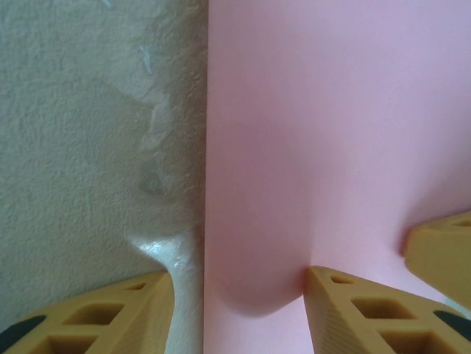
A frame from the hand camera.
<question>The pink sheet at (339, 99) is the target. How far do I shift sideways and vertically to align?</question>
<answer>right by 1.2 in, then up by 2.2 in</answer>
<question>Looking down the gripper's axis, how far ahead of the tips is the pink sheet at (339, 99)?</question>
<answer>0.7 in</answer>
